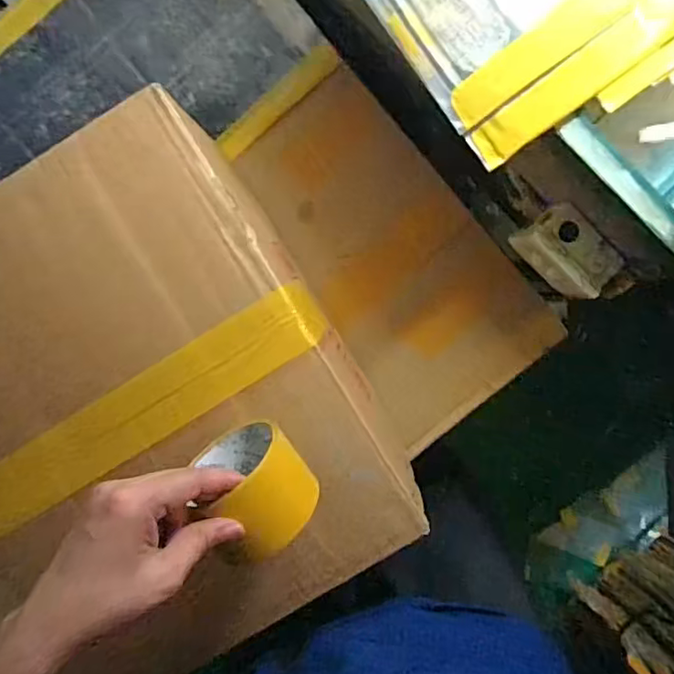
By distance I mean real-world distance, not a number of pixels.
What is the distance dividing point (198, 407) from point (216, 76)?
0.39 meters

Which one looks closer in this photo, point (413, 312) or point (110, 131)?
point (110, 131)

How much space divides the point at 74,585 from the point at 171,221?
0.873 ft

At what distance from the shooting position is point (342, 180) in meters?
0.66

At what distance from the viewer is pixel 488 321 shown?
68.0 cm

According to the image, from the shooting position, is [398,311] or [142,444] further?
[398,311]

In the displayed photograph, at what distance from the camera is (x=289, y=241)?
26.22 inches

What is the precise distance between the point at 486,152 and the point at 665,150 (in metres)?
0.28

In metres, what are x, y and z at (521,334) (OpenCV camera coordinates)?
(0.216, -0.003, 0.672)

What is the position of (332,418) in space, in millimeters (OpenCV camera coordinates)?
(-3, 67, 474)

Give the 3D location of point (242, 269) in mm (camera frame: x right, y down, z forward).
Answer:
(-75, -54, 460)

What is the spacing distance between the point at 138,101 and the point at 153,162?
48 mm

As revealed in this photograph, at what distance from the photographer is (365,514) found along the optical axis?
0.48 metres

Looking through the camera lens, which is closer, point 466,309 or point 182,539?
point 182,539

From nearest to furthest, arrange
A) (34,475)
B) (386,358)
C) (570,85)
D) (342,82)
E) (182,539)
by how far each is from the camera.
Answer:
(182,539)
(570,85)
(34,475)
(342,82)
(386,358)

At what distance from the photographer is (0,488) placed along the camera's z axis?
504mm

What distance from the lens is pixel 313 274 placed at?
674 mm

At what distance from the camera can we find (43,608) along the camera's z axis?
305 mm

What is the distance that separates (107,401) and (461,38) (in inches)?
16.06

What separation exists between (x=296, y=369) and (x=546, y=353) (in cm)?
33.8

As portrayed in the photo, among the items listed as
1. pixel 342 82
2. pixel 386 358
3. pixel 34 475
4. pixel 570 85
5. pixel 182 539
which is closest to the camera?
pixel 182 539

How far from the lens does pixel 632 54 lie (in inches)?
17.18

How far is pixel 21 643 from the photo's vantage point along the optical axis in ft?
0.99
